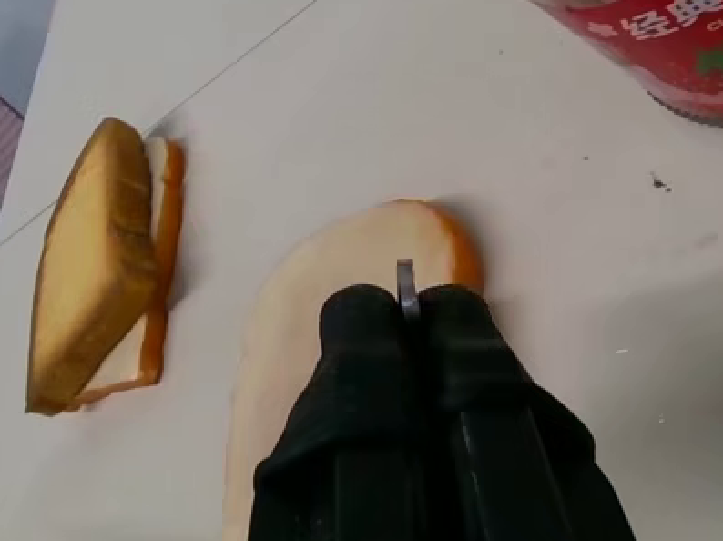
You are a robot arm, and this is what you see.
What distance is the point at (195, 540) from the camera at, in mm? A rough figure will do. Tell me briefly.
246 millimetres or so.

how far away is the point at (121, 390) from the camera in this shot
Answer in mm. A rough figure will do. Tell me briefly.
Its depth is about 329 millimetres.

Depth reading at the point at (161, 86), in mm? A rough figure will do. Tell me briefly.
413 millimetres.

Give me the range from the camera to the point at (712, 144). Answer in mm. A rough figure will do. Tell me briefly.
Its depth is about 144 millimetres.

Checking: how far is the point at (461, 487) from my camera right now, in mm? A rough figure will do. Tell me briefly.
63 millimetres, roughly.

The point at (261, 485) is it farther from camera than the point at (295, 57)? (yes/no)
no

How far is the point at (712, 144) away from the point at (161, 86), in mm? A rough figure will do. Tell me briefly.
About 338 millimetres, straight-line.

Measure how far the point at (261, 485) and the point at (195, 540) are from each other. Answer in mm. A rough figure will do. Tell me briefly.
Looks like 199 millimetres.

